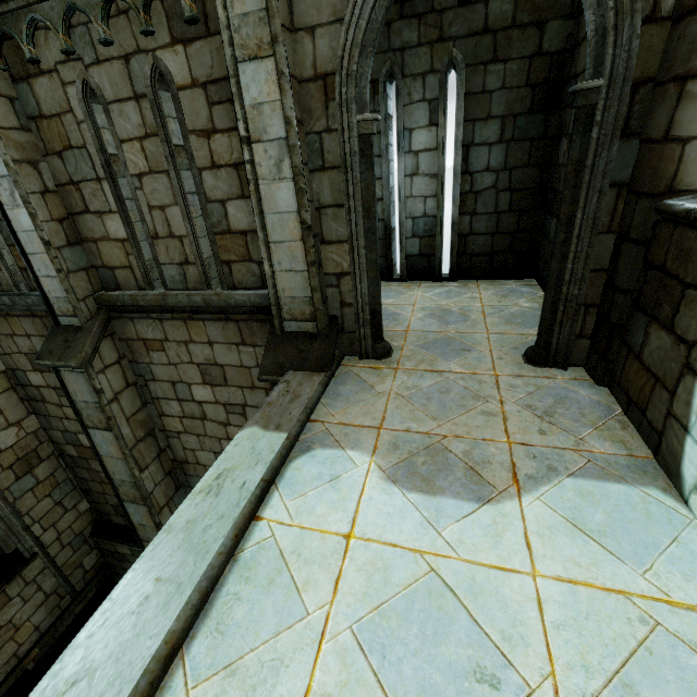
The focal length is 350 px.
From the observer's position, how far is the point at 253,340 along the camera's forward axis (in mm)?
4922

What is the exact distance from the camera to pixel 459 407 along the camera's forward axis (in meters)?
3.30

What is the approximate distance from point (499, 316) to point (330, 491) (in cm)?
378

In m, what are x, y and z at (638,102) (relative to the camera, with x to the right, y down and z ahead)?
(2.23, -1.89, 2.68)

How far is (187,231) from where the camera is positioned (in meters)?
4.45

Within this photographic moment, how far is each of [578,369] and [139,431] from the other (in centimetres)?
664

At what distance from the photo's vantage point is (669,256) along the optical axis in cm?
248

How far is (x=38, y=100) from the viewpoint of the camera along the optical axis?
417 centimetres

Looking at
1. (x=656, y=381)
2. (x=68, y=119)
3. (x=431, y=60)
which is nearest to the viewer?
(x=656, y=381)

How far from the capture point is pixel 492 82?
536cm

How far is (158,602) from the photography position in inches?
74.5

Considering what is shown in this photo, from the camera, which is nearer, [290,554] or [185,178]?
[290,554]

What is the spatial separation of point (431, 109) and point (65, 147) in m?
5.27

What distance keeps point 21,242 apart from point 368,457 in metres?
5.50

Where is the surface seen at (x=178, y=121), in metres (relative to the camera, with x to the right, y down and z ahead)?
(-1.91, -2.54, 3.90)

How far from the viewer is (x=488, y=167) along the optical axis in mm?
5875

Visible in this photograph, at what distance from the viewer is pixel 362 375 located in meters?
3.98

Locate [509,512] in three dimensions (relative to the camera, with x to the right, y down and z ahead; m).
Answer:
(1.05, 1.07, 2.28)

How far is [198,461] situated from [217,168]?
16.7ft

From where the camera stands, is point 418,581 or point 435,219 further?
point 435,219

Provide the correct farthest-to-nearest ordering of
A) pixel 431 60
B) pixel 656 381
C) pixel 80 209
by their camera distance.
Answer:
1. pixel 431 60
2. pixel 80 209
3. pixel 656 381

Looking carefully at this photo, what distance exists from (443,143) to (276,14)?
12.5ft

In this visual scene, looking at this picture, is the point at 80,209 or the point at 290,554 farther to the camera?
the point at 80,209
